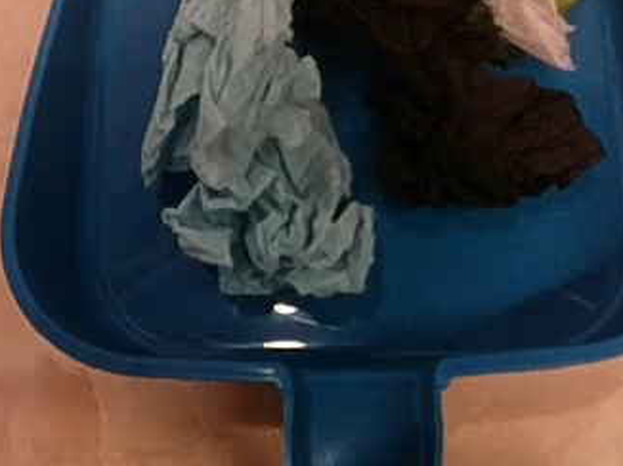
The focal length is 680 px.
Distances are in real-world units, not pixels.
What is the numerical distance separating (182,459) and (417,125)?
0.072 m

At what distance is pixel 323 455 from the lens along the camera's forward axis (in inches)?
3.33

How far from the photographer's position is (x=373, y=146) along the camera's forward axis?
12.4 centimetres

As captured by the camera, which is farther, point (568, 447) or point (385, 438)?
point (568, 447)

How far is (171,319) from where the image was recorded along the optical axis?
4.62 inches

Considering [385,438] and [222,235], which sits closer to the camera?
[385,438]

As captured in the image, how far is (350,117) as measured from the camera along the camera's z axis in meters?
0.126

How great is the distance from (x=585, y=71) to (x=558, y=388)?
0.064 m

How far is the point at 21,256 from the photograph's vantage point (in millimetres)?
98

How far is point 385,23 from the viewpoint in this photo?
0.109 meters

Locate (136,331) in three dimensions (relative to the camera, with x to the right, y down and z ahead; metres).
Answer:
(-0.031, 0.017, 0.116)

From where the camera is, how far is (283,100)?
10.2 centimetres

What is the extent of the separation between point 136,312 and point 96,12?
0.218 feet

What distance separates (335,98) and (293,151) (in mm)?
29

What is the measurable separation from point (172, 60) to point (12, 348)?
63 mm

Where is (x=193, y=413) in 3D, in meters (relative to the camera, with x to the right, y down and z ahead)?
(-0.021, 0.032, 0.117)

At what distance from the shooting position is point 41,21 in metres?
0.143

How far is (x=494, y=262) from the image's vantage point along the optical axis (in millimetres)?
117

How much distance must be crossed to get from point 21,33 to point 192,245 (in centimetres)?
7.6

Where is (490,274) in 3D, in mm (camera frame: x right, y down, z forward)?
(31, 7, 116)

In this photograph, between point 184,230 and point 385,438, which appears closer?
point 385,438
